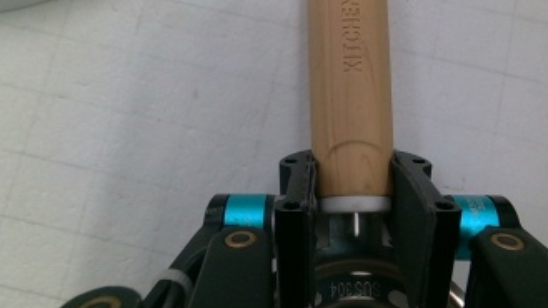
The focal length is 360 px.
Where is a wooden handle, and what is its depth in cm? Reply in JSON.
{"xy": [348, 44], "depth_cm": 8.7}
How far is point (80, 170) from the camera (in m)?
0.110
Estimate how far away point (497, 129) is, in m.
0.112
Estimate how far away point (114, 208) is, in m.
0.108
